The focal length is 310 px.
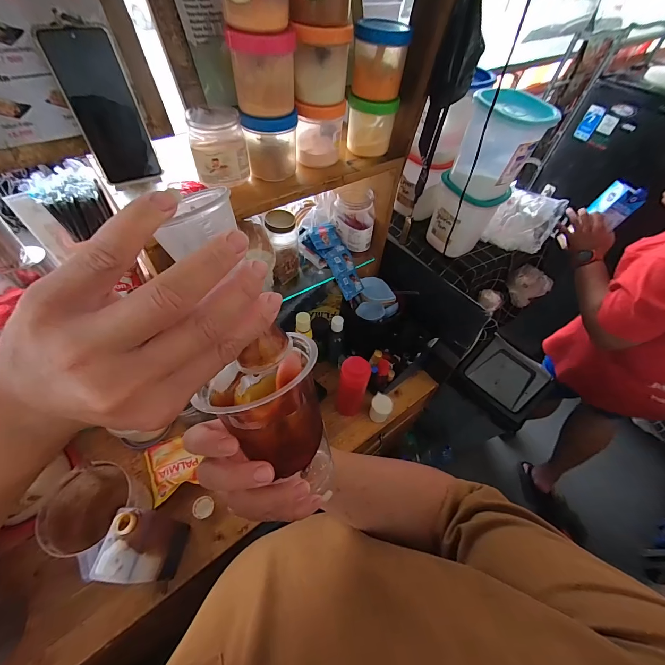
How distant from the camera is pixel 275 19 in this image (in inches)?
15.19

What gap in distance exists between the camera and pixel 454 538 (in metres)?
0.310

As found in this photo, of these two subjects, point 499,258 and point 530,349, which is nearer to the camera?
point 499,258

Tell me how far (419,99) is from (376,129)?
87mm

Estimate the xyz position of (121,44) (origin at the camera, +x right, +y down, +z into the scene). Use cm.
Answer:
(-27.0, -36.9, 40.1)

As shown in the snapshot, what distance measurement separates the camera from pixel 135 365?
0.452ft

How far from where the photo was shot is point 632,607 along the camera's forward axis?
198mm

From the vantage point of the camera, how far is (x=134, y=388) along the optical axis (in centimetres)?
13.7

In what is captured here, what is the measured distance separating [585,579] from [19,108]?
28.58 inches

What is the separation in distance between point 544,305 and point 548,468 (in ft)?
2.381

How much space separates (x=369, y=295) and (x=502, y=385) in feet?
2.308

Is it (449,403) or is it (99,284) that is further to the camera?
(449,403)

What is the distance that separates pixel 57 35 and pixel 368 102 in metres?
0.419

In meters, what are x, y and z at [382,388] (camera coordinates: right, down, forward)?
(0.125, 0.141, 0.786)

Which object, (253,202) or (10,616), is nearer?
(253,202)

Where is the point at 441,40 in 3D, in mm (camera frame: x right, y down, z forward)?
(165, -445, 477)

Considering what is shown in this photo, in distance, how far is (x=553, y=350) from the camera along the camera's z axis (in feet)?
3.648

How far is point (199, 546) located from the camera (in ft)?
2.056

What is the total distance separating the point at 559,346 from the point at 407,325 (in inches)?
25.88

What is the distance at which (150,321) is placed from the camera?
0.440 feet

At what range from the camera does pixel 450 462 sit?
51.81 inches

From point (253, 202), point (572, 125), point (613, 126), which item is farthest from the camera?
point (572, 125)

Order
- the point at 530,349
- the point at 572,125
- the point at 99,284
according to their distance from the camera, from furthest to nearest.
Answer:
the point at 530,349 > the point at 572,125 > the point at 99,284
